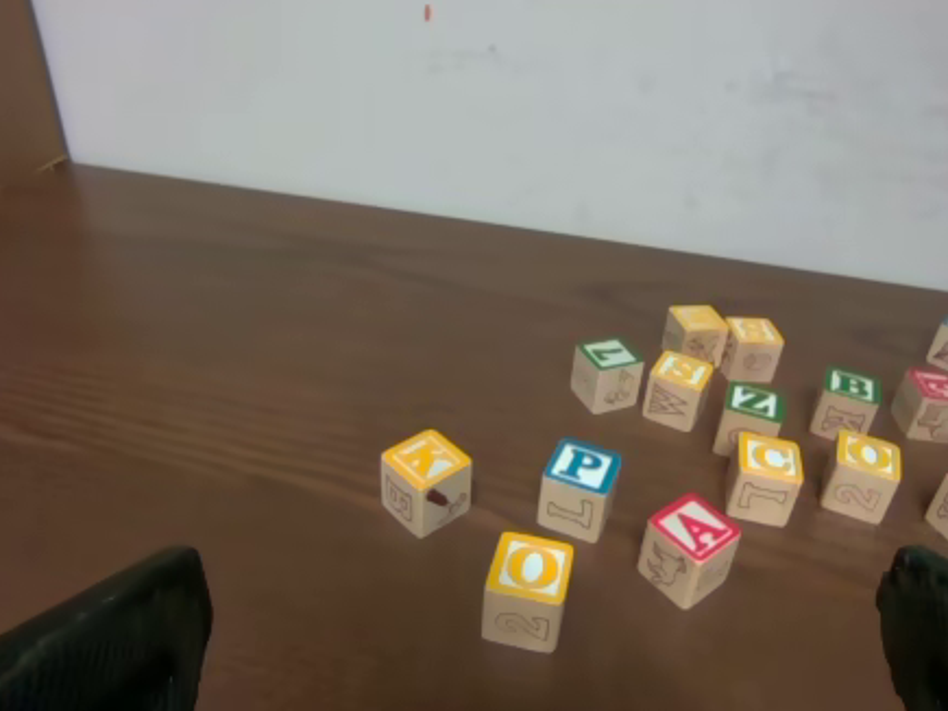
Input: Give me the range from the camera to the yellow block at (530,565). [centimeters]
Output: 27.1 centimeters
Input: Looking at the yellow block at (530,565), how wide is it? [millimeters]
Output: 30 millimeters
